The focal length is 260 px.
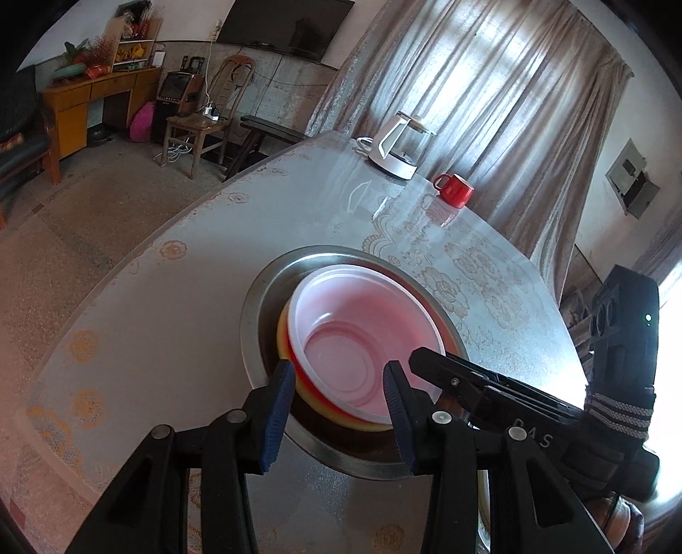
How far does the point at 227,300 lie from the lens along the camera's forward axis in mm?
198

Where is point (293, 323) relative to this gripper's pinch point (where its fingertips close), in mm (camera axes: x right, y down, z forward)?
(-24, -21, 7)

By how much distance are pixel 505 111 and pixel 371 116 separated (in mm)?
978

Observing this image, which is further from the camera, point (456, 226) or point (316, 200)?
point (456, 226)

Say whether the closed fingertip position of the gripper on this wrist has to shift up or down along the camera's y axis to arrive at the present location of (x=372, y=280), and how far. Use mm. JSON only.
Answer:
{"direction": "up", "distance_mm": 47}

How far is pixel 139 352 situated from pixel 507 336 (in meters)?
0.479

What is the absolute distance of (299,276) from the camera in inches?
7.16

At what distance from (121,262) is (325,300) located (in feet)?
0.598

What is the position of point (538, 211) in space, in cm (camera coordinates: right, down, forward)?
(143.5, -62.3, 140.5)

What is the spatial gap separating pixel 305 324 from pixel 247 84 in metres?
2.197

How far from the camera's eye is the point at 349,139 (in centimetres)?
71.4

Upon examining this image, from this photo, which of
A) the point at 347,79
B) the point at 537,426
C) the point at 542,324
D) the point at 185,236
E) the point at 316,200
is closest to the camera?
the point at 537,426

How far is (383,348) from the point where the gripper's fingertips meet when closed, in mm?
74

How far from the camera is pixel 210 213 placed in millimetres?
252

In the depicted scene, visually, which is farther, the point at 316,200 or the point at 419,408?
the point at 316,200

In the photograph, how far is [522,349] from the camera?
36.9cm

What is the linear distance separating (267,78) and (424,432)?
7.441 feet

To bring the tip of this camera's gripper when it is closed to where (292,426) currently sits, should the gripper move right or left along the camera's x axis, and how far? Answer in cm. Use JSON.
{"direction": "left", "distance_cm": 2.1}

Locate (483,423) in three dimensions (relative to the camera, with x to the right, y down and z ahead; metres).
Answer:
(0.065, 0.056, 0.095)

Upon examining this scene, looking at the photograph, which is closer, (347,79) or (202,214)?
(202,214)

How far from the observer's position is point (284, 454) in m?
0.144

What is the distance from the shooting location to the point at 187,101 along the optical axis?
1.421m

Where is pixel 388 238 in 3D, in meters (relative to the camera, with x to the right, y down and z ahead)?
(0.073, -0.089, 0.380)

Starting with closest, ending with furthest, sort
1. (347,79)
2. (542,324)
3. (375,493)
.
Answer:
(375,493) → (542,324) → (347,79)

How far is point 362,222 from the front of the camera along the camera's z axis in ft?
1.231

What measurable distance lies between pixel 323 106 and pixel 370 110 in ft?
1.079

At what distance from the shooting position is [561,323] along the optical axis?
2.018 feet
